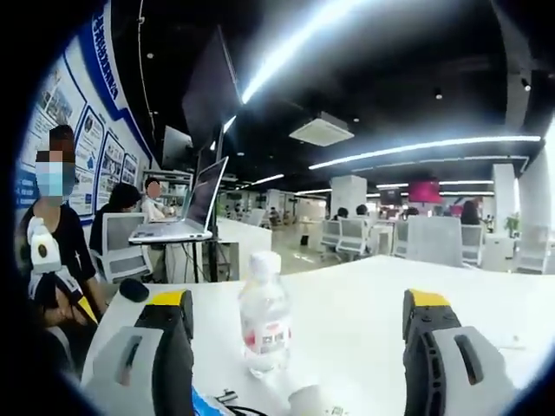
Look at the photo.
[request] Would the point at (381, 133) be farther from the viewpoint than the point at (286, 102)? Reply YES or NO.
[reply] YES
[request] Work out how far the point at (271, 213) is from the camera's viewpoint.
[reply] About 5.23 m
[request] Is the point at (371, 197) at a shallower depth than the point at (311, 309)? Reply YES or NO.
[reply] NO
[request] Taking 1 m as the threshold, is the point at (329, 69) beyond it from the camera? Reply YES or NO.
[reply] YES
